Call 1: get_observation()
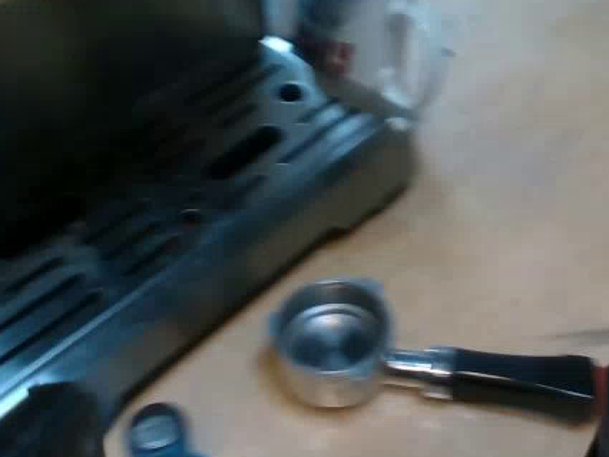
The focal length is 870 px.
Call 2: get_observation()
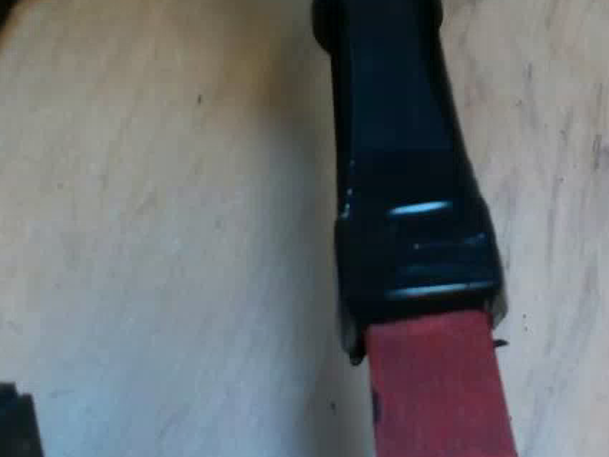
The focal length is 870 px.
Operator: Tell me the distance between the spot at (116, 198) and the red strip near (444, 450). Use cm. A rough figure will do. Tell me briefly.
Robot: Just about 19 centimetres.
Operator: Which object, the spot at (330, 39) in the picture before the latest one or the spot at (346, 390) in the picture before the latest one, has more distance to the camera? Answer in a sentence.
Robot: The spot at (330, 39) in the picture before the latest one, it's more distant.
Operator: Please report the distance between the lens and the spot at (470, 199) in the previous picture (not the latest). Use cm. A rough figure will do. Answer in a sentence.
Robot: Its depth is about 55 centimetres.
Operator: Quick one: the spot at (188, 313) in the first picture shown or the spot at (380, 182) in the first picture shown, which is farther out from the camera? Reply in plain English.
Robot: The spot at (380, 182) in the first picture shown, by depth.
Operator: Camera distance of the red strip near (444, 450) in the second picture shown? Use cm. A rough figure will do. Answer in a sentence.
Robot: The camera is 12 centimetres from the red strip near (444, 450) in the second picture shown.
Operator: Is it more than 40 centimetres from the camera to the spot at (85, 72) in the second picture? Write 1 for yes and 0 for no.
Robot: 0
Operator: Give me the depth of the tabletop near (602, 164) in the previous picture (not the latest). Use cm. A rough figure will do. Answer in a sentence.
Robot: I'd estimate 57 centimetres.
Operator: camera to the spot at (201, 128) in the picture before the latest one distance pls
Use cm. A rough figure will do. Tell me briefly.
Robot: 51 centimetres from the camera.
